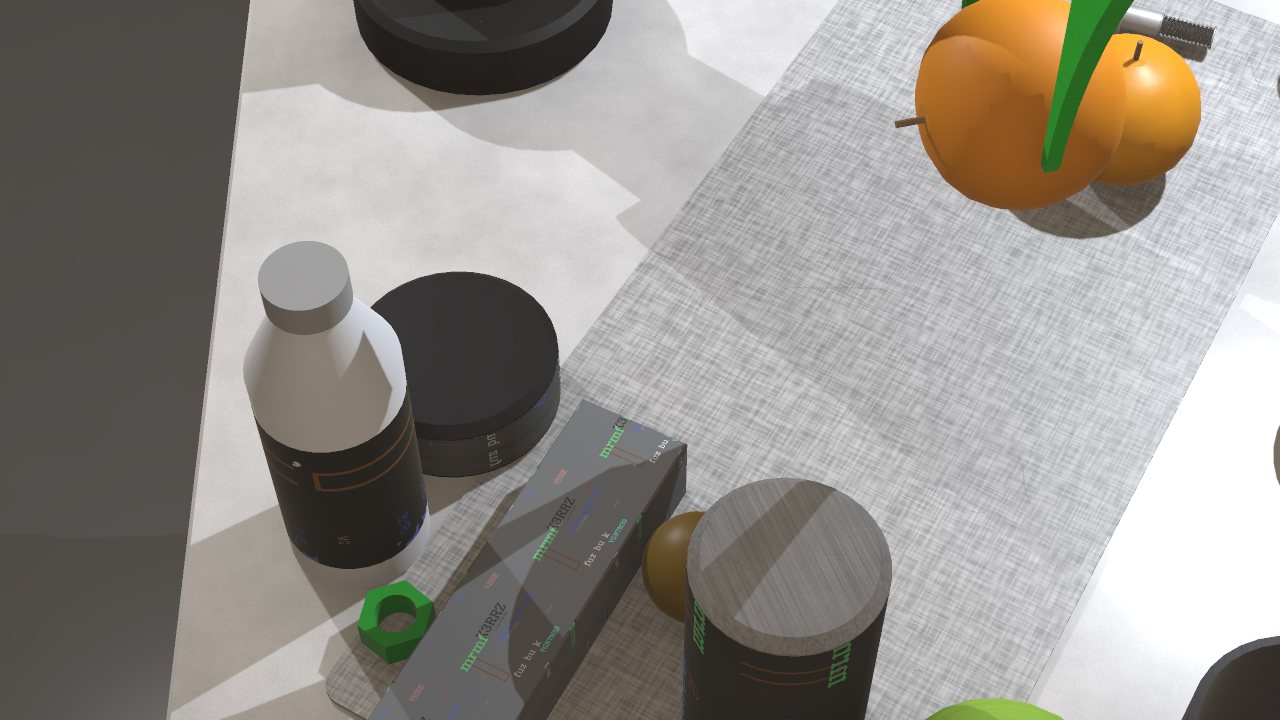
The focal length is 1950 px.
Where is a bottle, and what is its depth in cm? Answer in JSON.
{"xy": [335, 422], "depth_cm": 66.8}
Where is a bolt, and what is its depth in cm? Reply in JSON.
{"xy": [1165, 26], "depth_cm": 92.3}
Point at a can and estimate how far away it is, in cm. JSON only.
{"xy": [783, 605], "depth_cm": 61.2}
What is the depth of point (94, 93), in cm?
214.4
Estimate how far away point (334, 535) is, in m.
0.72
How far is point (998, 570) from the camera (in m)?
0.76
